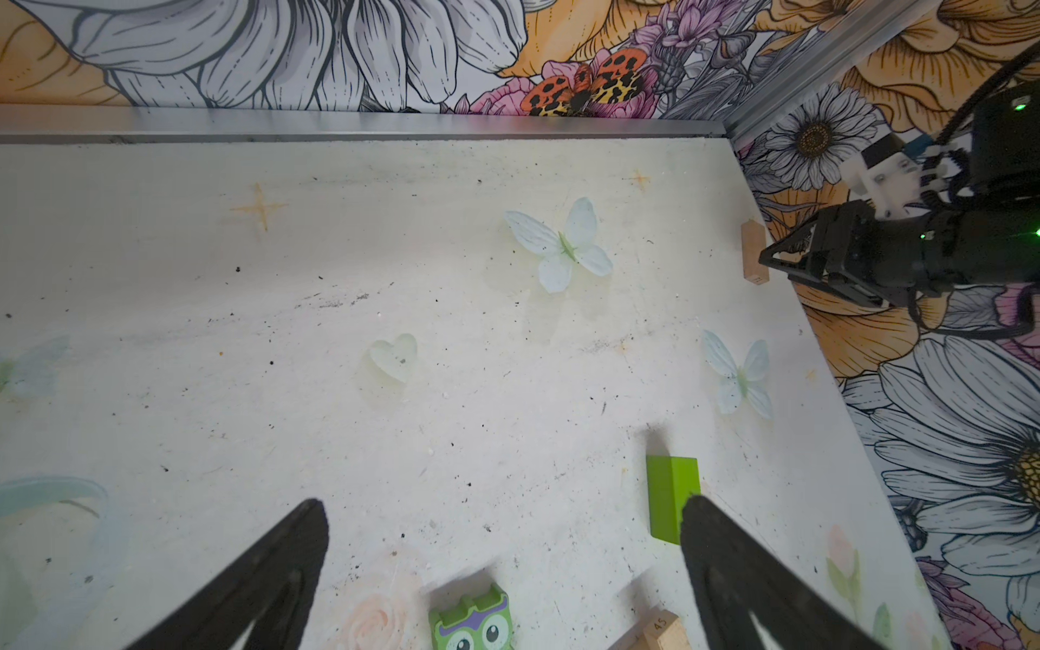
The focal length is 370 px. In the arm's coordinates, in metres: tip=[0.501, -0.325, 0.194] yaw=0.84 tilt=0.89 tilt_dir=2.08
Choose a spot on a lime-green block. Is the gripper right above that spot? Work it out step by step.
Lime-green block: at (673, 477)
Going straight down, the gripper lands at: (407, 484)
Gap right in the image ≈ 0.206 m
Gap up in the image ≈ 0.001 m
Image right, in the arm's axes = (cos(yaw), sin(yaw)) = (cos(0.84), sin(0.84)) = (0.667, 0.745)
Image up, in the arm's axes = (-sin(yaw), cos(yaw)) = (-0.745, 0.667)
Move = gap right * image right + gap up * image up = 0.206 * (0.667, 0.745) + 0.001 * (-0.745, 0.667) = (0.137, 0.154) m
New position = tip + move = (0.501, -0.325) + (0.137, 0.154) = (0.638, -0.171) m
Length of the move = sqrt(0.137^2 + 0.154^2) = 0.206 m
Lined up (within 0.02 m)? 0.206 >= 0.02, so no
